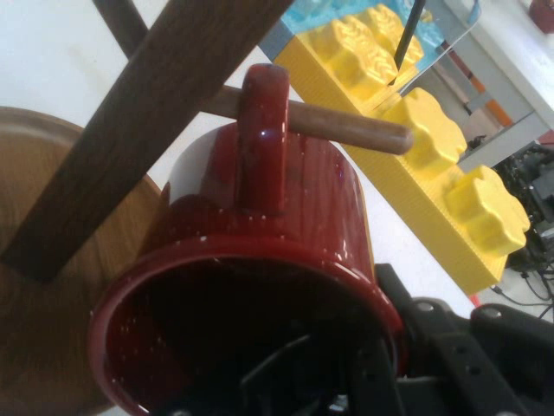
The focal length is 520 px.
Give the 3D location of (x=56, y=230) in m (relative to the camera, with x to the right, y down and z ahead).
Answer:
(-0.085, 0.009, 0.203)

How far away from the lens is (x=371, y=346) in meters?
0.114

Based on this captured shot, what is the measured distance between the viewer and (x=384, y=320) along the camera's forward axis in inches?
5.18

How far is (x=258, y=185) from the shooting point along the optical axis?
0.133 metres

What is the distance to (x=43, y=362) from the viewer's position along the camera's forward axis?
0.700 feet

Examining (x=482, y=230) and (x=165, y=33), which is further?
(x=482, y=230)

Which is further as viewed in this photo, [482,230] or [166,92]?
[482,230]

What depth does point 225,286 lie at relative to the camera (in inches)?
7.80

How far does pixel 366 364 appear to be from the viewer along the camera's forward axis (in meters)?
0.108

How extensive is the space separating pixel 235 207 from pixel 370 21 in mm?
793

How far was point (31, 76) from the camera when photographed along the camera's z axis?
29.6cm

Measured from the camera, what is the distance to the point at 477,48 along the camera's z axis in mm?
1092

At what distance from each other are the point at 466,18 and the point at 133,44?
1.073 meters

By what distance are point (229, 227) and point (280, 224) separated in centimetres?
1.2

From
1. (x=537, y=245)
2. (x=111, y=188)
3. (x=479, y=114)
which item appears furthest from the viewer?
(x=479, y=114)

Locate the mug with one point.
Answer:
[259,285]

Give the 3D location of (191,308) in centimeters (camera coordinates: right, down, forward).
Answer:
(-3.1, 3.6, 18.9)

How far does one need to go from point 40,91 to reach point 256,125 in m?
0.208
